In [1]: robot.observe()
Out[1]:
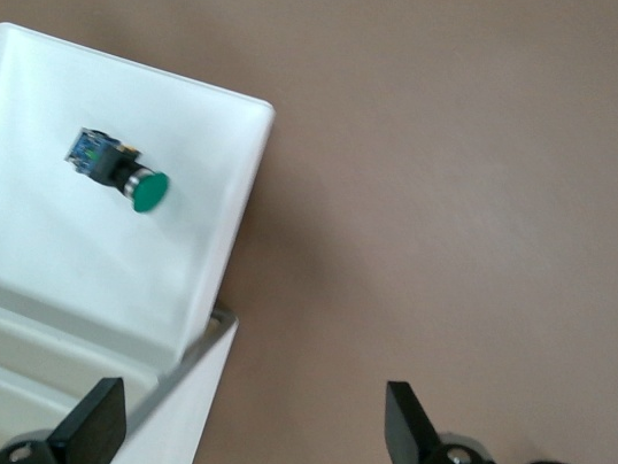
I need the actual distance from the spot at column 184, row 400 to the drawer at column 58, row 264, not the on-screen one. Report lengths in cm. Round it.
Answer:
17 cm.
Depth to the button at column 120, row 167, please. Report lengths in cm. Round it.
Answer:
35 cm.
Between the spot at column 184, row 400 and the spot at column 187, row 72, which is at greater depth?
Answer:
The spot at column 187, row 72.
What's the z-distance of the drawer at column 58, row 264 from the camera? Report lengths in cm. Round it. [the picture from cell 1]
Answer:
39 cm.
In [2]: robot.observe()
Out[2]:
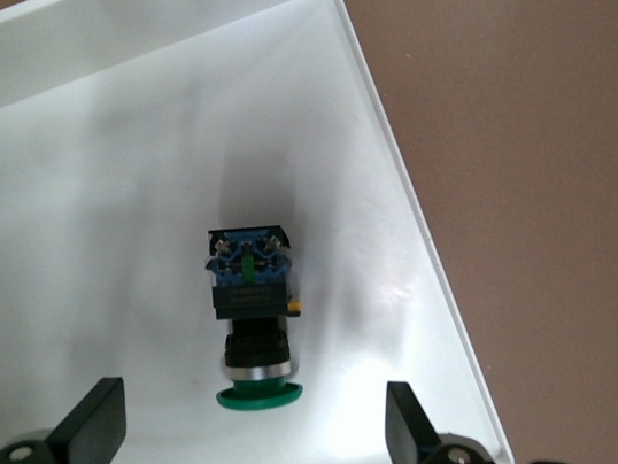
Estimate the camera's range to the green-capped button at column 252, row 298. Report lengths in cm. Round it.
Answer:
19 cm.
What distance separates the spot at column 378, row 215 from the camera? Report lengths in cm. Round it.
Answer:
22 cm.
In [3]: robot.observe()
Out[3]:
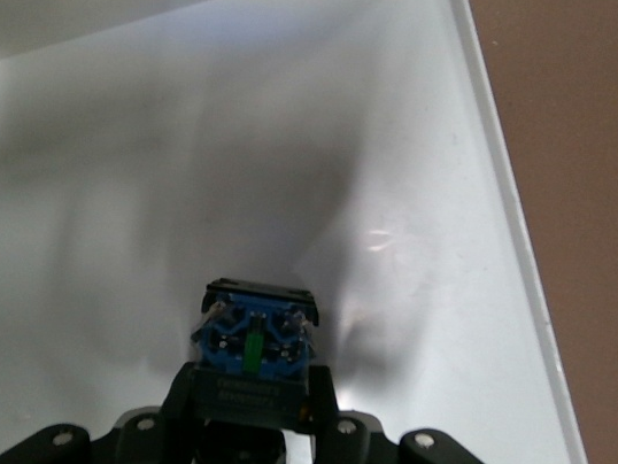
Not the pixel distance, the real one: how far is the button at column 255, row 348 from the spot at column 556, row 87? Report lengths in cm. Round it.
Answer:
20 cm.
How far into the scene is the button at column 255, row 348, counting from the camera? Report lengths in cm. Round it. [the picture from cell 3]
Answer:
13 cm.
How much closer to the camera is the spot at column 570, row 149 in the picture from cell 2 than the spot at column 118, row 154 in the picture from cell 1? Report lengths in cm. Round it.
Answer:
7 cm.
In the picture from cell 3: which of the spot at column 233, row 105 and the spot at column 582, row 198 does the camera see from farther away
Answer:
The spot at column 582, row 198.
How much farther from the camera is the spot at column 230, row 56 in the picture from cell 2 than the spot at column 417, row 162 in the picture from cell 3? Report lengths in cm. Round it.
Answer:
6 cm.
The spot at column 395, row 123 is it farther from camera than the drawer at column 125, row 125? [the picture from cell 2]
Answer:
Yes.
